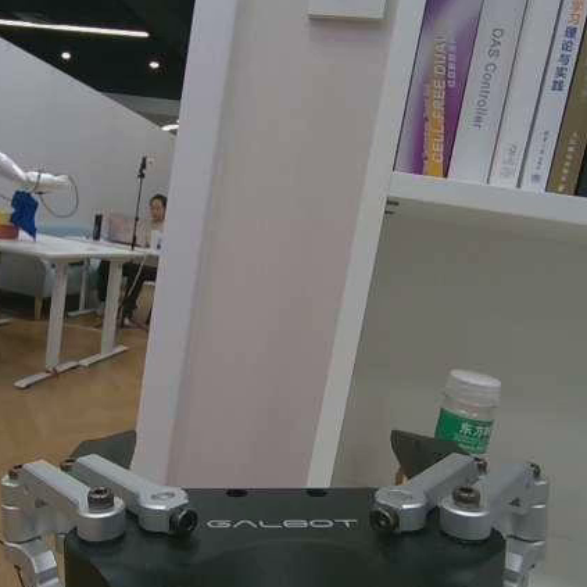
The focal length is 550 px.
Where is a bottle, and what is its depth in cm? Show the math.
Pixel: (471, 401)
Edges: (442, 405), (493, 417)
Span in the image = sqrt((493 - 442)**2 + (417 - 405)**2) = 52 px
Actual span ~ 3.8 cm
Depth = focal length * actual span / span in the image = 550 * 3.8 / 52 = 40.2 cm
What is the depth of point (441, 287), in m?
0.615
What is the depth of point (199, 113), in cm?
65.8
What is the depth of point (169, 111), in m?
5.829
